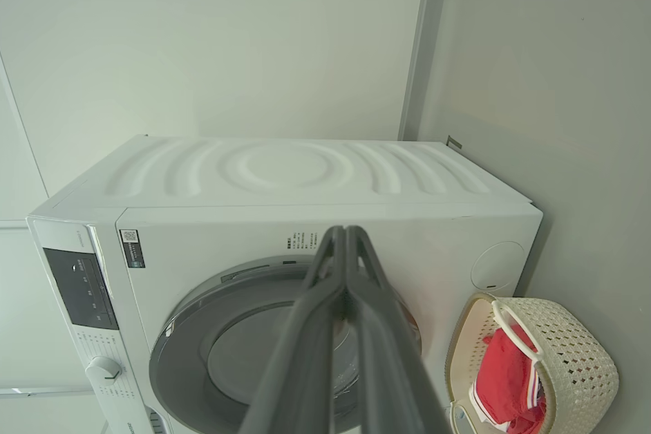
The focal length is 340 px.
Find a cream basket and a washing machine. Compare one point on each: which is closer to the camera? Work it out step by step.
Cream basket: at (593, 384), depth: about 44.6 cm
Washing machine: at (178, 234), depth: about 49.5 cm
Comparison: 44.6 < 49.5
Closer: cream basket
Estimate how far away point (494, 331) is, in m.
0.544
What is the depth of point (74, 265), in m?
0.511
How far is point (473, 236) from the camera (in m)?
0.564
